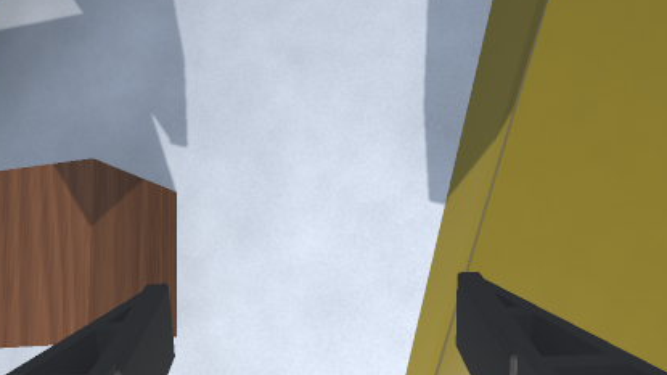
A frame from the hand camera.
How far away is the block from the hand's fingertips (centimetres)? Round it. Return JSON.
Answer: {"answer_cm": 7}
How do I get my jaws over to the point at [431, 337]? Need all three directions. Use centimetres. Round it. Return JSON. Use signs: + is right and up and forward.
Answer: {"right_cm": 3, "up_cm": -2, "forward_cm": 3}
